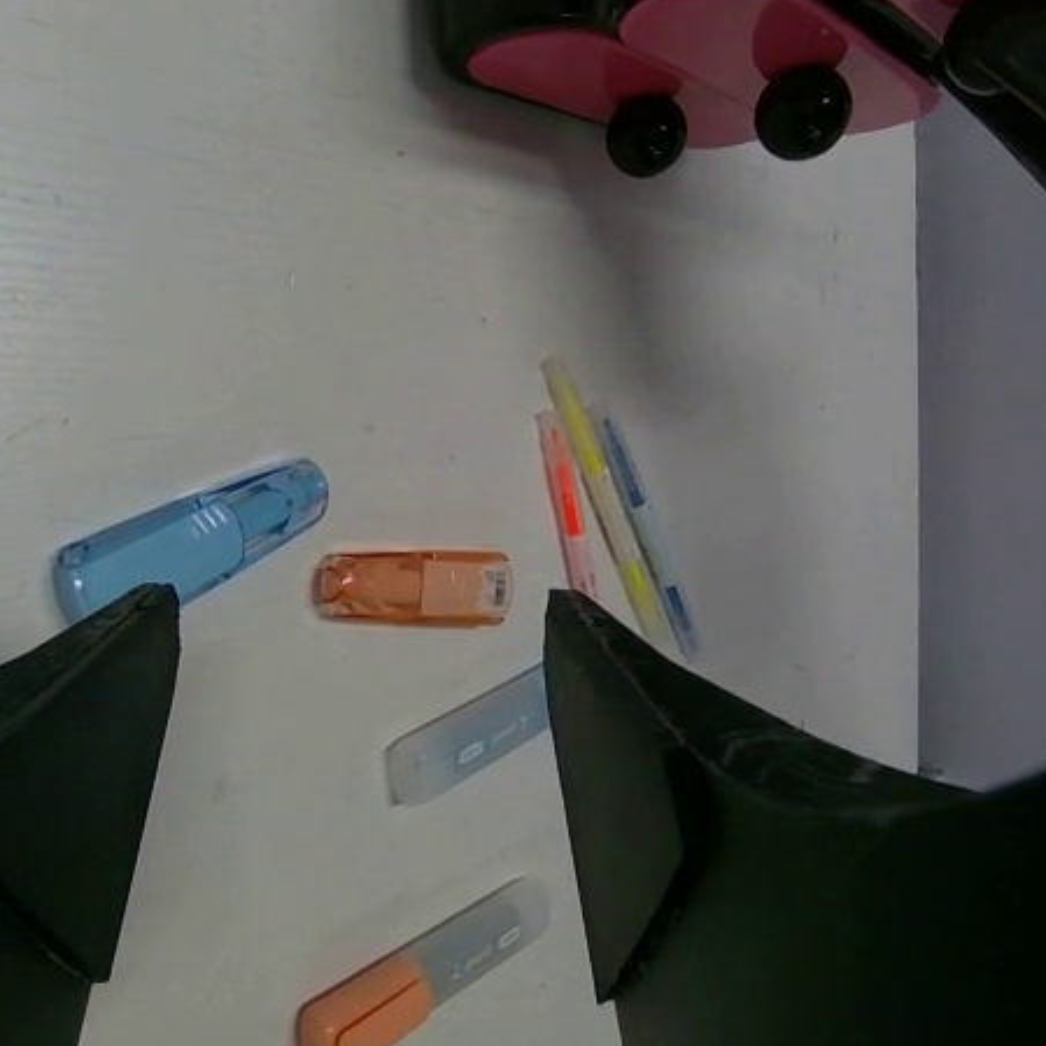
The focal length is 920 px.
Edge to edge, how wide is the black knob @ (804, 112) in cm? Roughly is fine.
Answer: 3
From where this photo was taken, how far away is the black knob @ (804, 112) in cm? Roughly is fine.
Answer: 30
